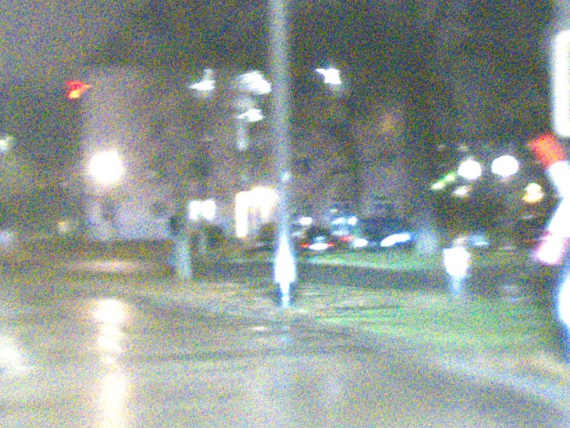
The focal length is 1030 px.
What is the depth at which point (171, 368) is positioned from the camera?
11.1 metres

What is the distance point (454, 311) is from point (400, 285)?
422 centimetres

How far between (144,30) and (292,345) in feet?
38.6

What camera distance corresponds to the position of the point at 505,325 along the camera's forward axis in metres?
14.8

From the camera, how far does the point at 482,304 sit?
18.0 m

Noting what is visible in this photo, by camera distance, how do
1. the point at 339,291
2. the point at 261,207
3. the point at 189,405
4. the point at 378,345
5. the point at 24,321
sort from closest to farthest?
the point at 189,405 < the point at 378,345 < the point at 24,321 < the point at 339,291 < the point at 261,207

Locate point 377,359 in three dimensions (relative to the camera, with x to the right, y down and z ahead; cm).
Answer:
(101, 151, 1118)

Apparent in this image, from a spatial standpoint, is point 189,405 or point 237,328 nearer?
point 189,405

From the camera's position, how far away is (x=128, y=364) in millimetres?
11329

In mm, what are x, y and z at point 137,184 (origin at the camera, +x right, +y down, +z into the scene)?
(-10504, -1999, 74529)

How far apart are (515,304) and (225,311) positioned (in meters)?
5.02

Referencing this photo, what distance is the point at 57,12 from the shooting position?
26.5 metres

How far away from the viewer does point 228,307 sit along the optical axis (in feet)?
59.6

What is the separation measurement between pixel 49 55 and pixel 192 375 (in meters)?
17.4

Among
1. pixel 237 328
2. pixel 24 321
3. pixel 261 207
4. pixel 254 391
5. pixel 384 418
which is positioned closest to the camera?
pixel 384 418

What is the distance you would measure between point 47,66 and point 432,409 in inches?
773

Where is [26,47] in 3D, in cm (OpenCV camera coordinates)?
(-635, -392, 2592)

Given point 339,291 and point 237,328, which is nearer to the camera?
point 237,328

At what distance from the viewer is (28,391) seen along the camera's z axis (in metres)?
9.69

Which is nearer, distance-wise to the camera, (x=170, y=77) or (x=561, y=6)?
(x=170, y=77)

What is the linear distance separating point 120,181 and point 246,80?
52218 millimetres

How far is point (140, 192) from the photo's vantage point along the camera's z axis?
74417 millimetres

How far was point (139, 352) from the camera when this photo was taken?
12.5m
